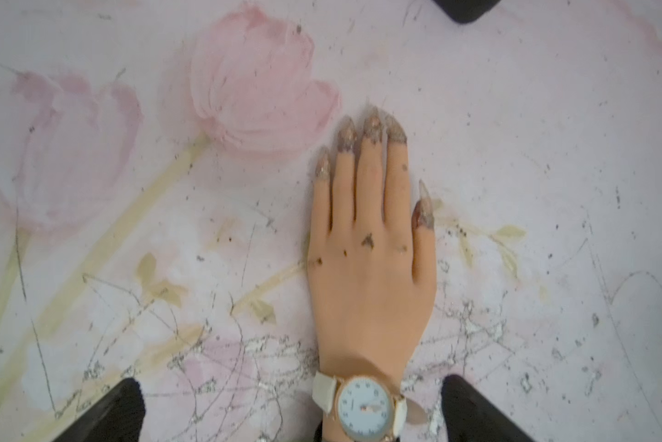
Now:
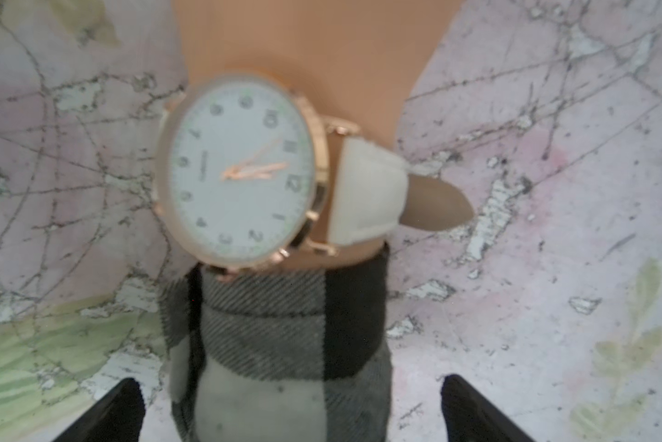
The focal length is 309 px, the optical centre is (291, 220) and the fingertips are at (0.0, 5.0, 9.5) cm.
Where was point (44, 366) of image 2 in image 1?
out of view
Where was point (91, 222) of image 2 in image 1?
[247, 406]
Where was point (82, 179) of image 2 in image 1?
[248, 384]
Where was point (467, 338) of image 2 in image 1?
out of view
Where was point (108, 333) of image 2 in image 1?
out of view
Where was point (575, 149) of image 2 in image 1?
[476, 375]
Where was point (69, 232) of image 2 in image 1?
[236, 411]
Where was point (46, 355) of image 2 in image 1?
out of view
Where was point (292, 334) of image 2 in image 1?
out of view
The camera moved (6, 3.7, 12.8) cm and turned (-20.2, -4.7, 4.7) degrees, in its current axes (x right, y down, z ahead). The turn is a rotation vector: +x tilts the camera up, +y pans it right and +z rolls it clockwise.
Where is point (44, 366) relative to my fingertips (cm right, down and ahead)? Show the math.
Same point in image 1: out of view, so can't triangulate
Depth by eye: about 10.7 cm
Right of the camera: about -8.6 cm
Down from the camera: about 4.7 cm
Offset = (right, down, depth) - fingertips = (-8.6, 4.7, 10.7) - (0.0, 5.0, 9.5) = (-8.6, -0.3, 1.2) cm
Is that point where the fingertips would close? no
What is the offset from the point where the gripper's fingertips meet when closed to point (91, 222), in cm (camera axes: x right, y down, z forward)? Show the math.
Same point in image 1: (247, 406)
Lens distortion: small
Corrected for the turn = (247, 406) rotated by (20.2, 4.7, -4.7) degrees = (286, 280)
Parallax in x = 286 - 91 = 195 px
Pixels from centre = 286 - 291 = -5 px
Depth = (focal length * move right - pixels from centre * move ahead) / parallax = (309 * 6 - (-5) * 12.8) / 195 = (1854 - (-64)) / 195 = 1918 / 195 = 9.8 cm
Right of the camera = (x - centre x) * depth / focal length = (91 - 291) * 9.8 / 309 = -6.3 cm
Down from the camera = (y - centre y) * depth / focal length = (222 - 220) * 9.8 / 309 = 0.1 cm
Offset = (right, down, depth) - fingertips = (-6.3, 0.1, 9.8) - (0.0, 5.0, 9.5) = (-6.3, -4.9, 0.3) cm
Is that point where the fingertips would close? no
